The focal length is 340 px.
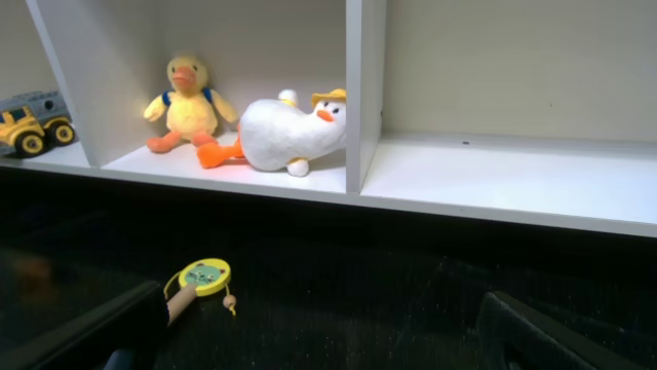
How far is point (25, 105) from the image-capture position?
16.73 inches

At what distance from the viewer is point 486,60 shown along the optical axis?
0.420 metres

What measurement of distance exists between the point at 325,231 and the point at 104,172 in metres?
0.274

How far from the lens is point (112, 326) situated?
7.3 centimetres

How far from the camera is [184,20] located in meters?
0.457

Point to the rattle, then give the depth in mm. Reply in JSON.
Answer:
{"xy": [201, 280], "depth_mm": 329}

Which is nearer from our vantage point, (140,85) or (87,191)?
(140,85)

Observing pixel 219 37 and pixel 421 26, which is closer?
pixel 421 26

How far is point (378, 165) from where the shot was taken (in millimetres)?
377

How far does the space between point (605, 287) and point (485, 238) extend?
0.116 meters

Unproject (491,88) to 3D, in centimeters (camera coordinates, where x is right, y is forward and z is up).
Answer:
(21.3, 43.4, 12.9)

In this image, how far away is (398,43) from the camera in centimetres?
43.3

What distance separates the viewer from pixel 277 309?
313 millimetres

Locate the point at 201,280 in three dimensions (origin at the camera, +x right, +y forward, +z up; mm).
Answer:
(-123, 329, -90)

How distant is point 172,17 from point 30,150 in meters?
0.252

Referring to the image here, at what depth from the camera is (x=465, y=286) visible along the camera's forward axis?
0.333 m

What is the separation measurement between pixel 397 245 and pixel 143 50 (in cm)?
41.1

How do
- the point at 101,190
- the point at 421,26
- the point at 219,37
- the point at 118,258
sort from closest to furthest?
the point at 118,258
the point at 421,26
the point at 219,37
the point at 101,190
